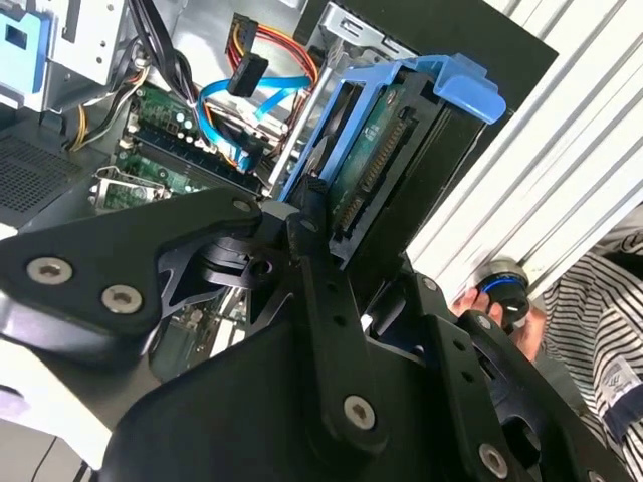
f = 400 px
checking depth order, the surface at (x=147, y=182) or the surface at (x=230, y=190) nearer the camera?

The surface at (x=230, y=190).

Who is nearer to the camera, the disk at (x=380, y=151) or the surface at (x=298, y=387)?

The surface at (x=298, y=387).

How far back from the surface at (x=348, y=323) is the surface at (x=475, y=99) along the optical axis?

About 2.2 cm.

Find which of the surface at (x=381, y=364) and the surface at (x=68, y=369) lies farther from the camera.

The surface at (x=381, y=364).

How long would a straight line from the surface at (x=475, y=99) to the disk at (x=380, y=151) be?

About 2.9 cm.

dist the surface at (x=230, y=190) to the surface at (x=381, y=364)?

About 6.2 cm.

